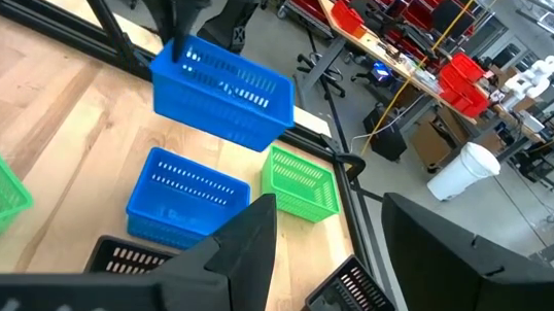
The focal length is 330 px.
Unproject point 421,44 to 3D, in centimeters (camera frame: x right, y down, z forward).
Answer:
(143.4, -109.8, 320.2)

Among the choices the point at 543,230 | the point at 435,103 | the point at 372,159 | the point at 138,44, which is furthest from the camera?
the point at 543,230

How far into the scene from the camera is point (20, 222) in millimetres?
368

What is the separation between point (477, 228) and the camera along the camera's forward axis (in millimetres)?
2784

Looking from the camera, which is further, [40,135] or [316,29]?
[316,29]

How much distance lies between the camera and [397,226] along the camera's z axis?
0.090 metres

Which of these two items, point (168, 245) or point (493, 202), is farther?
point (493, 202)

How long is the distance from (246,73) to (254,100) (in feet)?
0.110

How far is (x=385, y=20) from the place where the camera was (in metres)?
2.889

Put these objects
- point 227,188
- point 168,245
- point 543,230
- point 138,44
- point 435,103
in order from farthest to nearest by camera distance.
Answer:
point 543,230
point 435,103
point 138,44
point 227,188
point 168,245

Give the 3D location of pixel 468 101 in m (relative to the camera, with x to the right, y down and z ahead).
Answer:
(1.496, -0.424, 2.518)

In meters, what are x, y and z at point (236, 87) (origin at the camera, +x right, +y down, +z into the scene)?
(-0.049, -0.083, 0.403)

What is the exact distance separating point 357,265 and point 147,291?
549mm

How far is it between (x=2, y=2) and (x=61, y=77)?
0.541 ft

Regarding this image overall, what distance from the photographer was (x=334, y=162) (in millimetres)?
797

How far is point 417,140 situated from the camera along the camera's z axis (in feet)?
11.063

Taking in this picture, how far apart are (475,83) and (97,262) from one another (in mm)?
2996

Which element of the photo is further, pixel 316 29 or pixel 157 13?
pixel 316 29

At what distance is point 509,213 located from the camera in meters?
3.449

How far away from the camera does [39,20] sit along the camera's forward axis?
0.567m

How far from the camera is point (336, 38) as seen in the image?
2619mm

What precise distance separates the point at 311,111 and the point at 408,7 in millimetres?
2076

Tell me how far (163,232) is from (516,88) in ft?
9.997
